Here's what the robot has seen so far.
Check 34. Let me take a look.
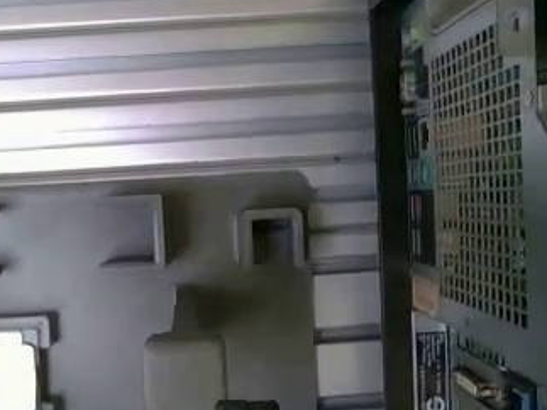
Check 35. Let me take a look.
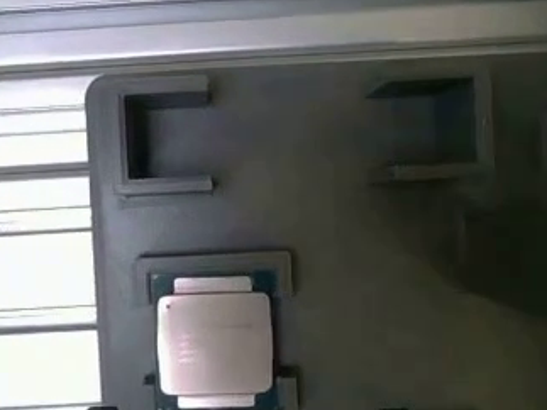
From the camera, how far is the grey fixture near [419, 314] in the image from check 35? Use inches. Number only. 10.4
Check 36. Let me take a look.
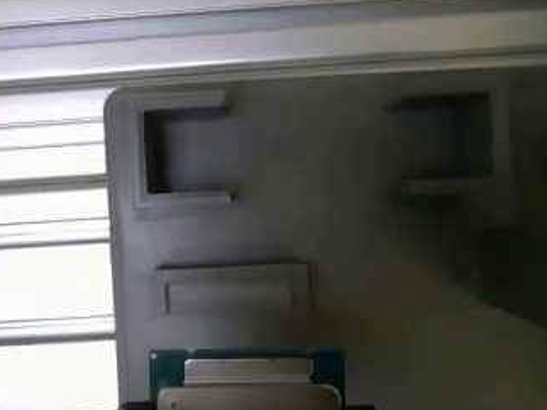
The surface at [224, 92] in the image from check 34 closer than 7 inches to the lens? nope
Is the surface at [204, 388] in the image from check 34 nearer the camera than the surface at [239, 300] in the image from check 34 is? yep
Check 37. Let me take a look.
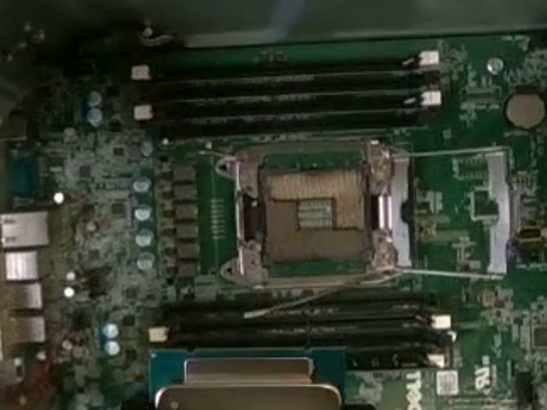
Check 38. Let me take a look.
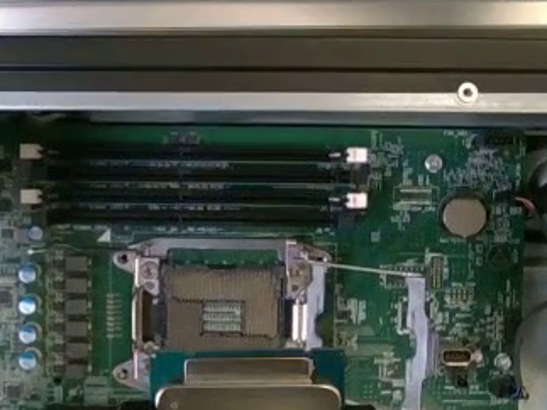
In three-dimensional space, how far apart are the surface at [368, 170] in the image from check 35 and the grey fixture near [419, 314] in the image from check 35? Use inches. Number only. 2.3
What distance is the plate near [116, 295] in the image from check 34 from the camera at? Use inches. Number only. 14.0
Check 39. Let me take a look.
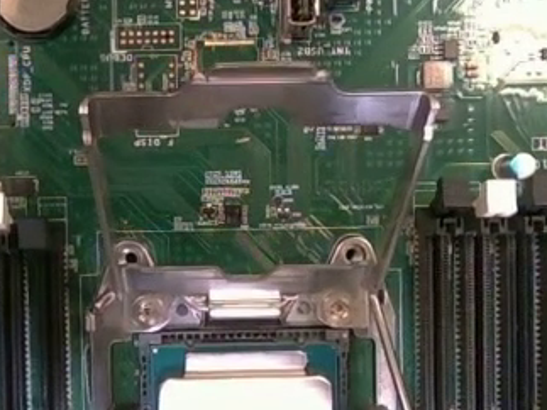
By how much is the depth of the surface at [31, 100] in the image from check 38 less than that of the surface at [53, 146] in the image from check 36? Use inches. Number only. 3.9
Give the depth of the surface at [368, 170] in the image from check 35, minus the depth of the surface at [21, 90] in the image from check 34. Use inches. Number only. -3.8
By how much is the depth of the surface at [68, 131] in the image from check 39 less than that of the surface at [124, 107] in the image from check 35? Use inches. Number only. 2.1
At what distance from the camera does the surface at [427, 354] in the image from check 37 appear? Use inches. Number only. 14.0
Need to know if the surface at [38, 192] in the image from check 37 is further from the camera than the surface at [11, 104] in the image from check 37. yep
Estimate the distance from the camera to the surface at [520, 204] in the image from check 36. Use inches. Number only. 10.5
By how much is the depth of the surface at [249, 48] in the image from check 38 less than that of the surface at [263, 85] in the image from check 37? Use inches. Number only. 7.6
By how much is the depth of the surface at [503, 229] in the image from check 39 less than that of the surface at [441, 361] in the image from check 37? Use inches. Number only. 7.5
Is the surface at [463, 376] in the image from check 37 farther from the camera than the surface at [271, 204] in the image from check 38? yep
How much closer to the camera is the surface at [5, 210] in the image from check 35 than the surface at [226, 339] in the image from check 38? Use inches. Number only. 2.3
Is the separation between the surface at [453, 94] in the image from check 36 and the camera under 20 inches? yep
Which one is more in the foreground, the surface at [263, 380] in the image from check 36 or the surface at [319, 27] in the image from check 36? surface at [263, 380] in the image from check 36
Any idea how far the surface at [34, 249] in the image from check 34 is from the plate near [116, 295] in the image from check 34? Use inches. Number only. 2.0
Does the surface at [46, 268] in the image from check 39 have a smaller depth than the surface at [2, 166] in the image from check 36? yep
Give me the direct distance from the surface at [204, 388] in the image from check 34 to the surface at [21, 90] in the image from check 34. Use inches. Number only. 8.5
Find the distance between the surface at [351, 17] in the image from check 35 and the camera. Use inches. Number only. 10.4
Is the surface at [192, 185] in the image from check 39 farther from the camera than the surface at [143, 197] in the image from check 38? nope
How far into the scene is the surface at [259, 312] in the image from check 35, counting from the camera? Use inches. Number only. 9.6
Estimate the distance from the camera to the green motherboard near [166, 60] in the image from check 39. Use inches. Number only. 6.5
